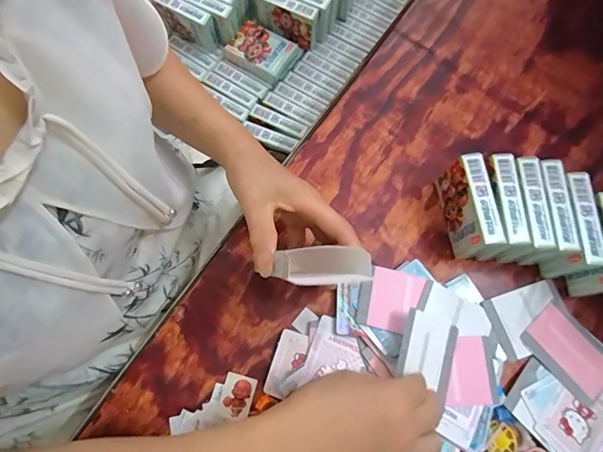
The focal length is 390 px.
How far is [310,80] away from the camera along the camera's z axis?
0.596m

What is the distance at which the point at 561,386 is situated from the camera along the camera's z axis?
1.290 feet

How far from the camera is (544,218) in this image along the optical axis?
378 mm

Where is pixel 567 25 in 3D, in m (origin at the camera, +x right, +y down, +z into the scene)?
(0.343, -0.260, 0.528)

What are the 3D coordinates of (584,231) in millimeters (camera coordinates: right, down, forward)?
(263, 5, 376)

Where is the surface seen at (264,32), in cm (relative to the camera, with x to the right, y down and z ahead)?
(-5.8, -29.3, 58.9)

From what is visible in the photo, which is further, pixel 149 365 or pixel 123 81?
pixel 149 365

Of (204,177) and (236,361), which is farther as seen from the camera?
(204,177)

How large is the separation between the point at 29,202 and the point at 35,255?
0.097ft

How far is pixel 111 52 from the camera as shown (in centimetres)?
24.9

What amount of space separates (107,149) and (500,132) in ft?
1.454

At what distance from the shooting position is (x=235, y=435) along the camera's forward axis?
26.9cm

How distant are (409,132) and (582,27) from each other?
0.929ft

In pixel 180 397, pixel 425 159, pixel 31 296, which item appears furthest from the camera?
pixel 425 159

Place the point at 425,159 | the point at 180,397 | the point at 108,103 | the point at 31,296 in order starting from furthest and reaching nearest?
the point at 425,159 → the point at 180,397 → the point at 108,103 → the point at 31,296

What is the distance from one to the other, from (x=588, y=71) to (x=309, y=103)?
358 mm

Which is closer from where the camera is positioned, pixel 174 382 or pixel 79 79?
pixel 79 79

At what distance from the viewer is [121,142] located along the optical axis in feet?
0.797

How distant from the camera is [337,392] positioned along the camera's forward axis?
0.931ft

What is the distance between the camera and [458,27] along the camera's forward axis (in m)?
0.517

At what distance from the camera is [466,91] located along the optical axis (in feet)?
1.613

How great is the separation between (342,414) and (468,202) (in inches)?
9.31

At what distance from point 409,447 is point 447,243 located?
222 mm
